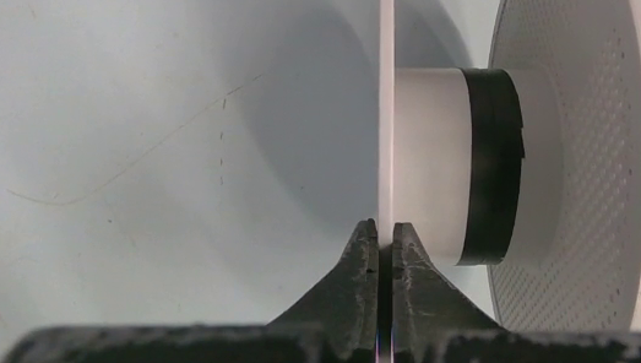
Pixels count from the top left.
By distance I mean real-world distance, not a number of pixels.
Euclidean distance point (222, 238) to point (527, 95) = 21.3 cm
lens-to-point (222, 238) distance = 33.1 cm
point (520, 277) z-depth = 19.1 cm
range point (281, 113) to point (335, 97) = 3.4 cm
